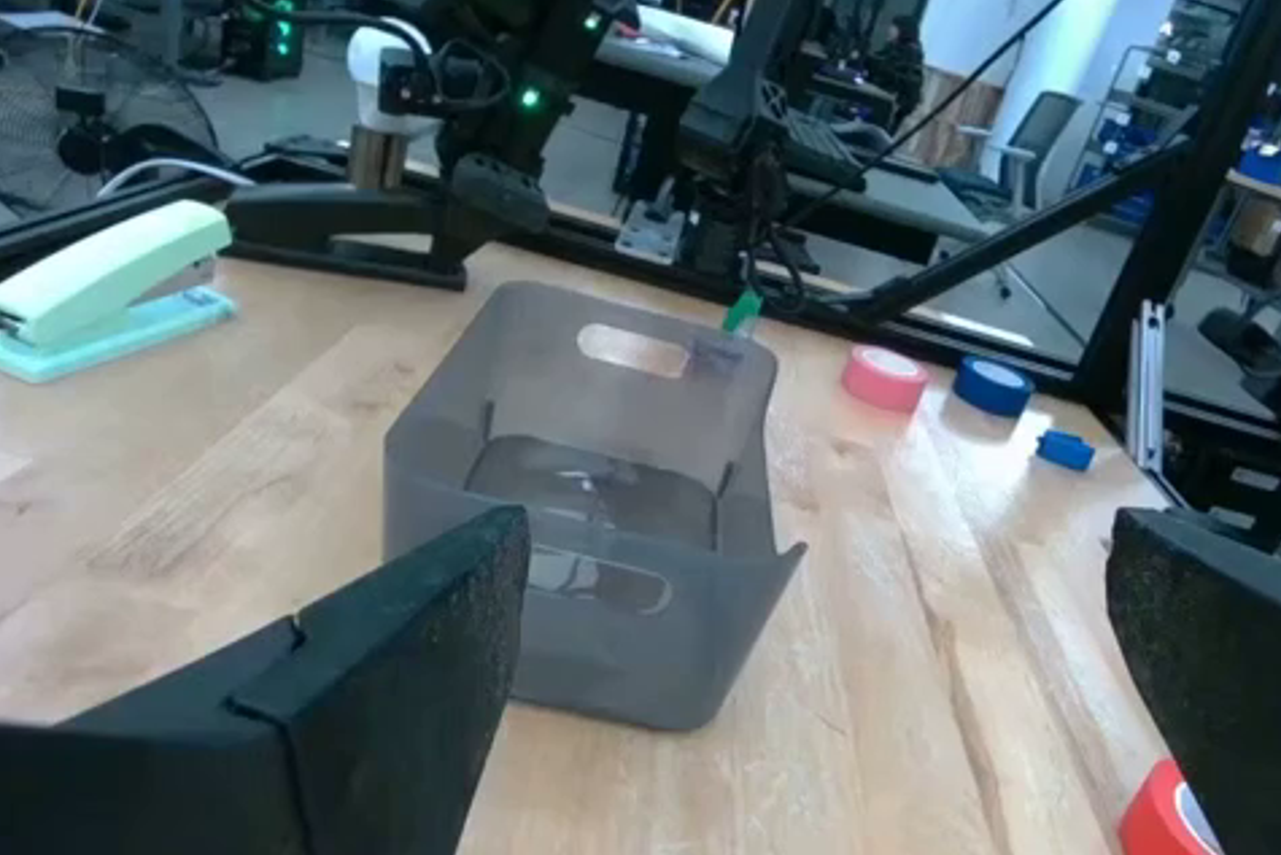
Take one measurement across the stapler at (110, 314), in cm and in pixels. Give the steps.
Actual span ≈ 5.5 cm
Opposite edges: (84, 240), (125, 355)
Span in the image = √((125 - 84)² + (355 - 240)²) = 122 px
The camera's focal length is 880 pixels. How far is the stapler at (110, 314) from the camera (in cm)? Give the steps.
Depth = focal length · actual span / span in the image = 880 · 5.5 / 122 = 39.7 cm
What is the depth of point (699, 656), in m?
0.285
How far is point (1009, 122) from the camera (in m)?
4.106
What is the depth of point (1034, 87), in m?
4.043
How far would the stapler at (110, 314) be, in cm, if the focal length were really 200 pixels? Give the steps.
Depth = focal length · actual span / span in the image = 200 · 5.5 / 122 = 9.0 cm
